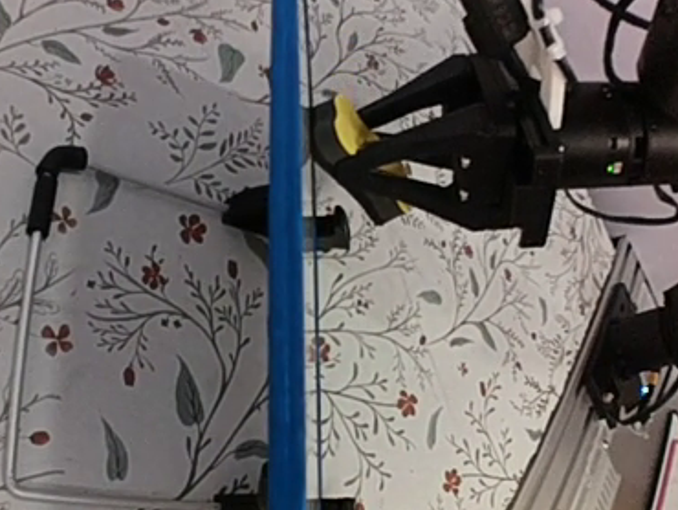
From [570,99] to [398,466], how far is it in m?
0.222

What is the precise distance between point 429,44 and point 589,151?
0.317m

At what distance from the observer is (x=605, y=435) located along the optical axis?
556 millimetres

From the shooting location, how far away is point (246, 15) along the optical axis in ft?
1.290

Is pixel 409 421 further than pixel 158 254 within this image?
Yes

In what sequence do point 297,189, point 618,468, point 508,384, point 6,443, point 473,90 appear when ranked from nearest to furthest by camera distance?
point 297,189
point 6,443
point 473,90
point 508,384
point 618,468

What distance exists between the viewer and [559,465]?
0.478 m

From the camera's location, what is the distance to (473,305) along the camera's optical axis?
1.504 ft

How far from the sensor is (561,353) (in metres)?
0.541

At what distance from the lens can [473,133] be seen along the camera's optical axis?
274 mm

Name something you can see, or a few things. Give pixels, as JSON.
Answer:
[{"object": "wire stand", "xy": [26, 334]}]

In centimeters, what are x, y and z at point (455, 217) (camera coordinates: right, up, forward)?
(5.8, 1.9, 31.0)

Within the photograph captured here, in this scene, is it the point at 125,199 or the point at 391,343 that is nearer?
the point at 125,199

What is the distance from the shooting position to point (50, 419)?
22.3 centimetres

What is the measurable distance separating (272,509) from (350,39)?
0.435m

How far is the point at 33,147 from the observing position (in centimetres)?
25.7

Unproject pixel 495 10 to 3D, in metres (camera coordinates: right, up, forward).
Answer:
(0.066, 0.102, 0.242)

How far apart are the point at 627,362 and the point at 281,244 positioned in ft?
1.888
